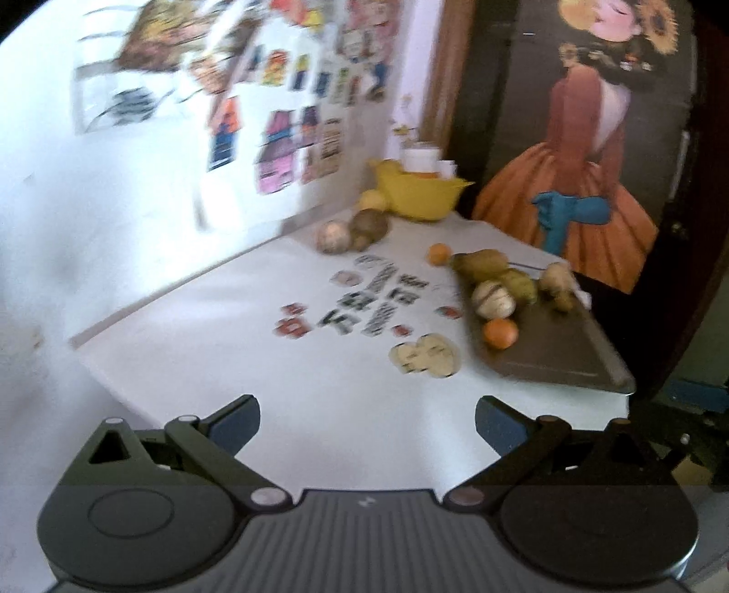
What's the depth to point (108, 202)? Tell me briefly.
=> Close to 21 centimetres.
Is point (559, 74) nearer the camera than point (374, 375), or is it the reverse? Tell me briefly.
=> Point (374, 375) is nearer the lens.
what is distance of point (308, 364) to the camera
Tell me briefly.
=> The depth is 27 centimetres.
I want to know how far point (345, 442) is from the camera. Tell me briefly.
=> Roughly 22 centimetres.
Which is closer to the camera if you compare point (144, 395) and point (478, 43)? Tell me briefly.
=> Pretty sure it's point (144, 395).
